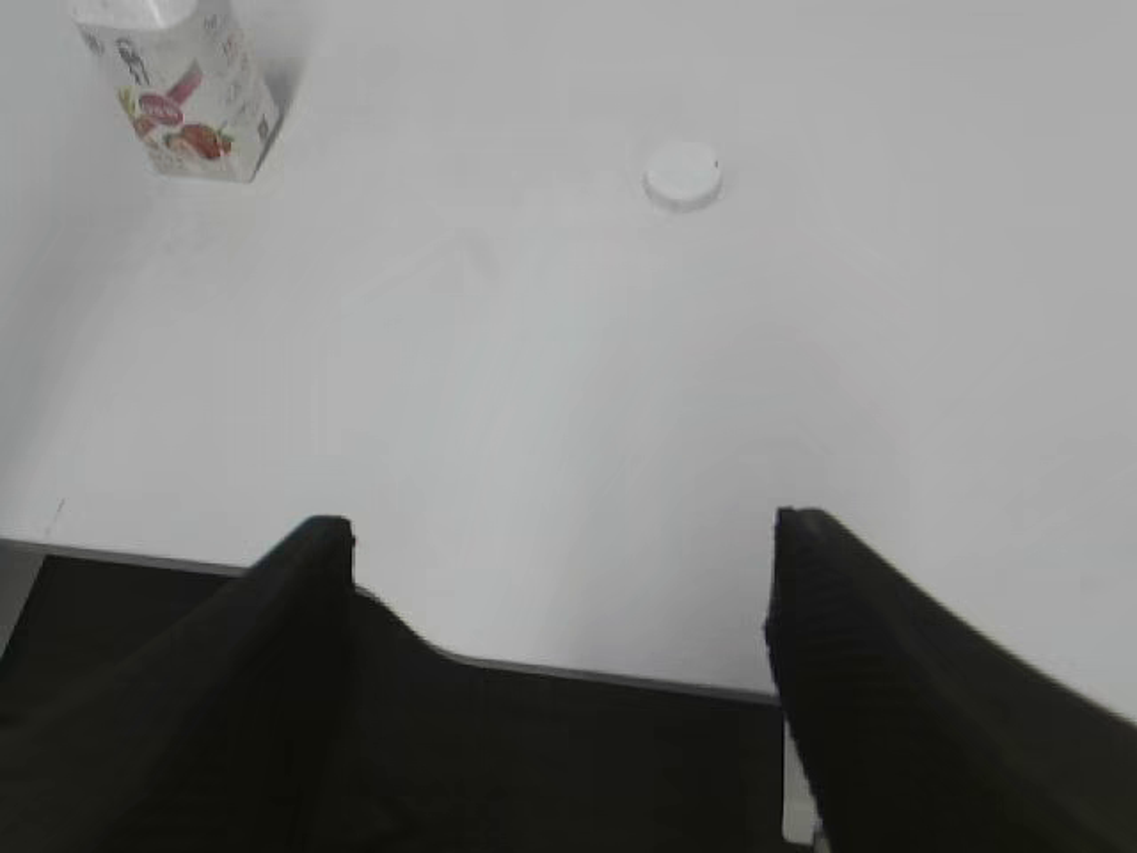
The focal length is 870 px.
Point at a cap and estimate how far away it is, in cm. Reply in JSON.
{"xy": [683, 178], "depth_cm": 44.5}
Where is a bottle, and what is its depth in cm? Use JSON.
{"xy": [180, 77], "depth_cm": 40.9}
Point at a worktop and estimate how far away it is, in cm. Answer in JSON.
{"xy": [532, 354], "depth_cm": 40.5}
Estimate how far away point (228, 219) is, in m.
0.451
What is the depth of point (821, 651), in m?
0.101
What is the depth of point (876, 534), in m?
0.356
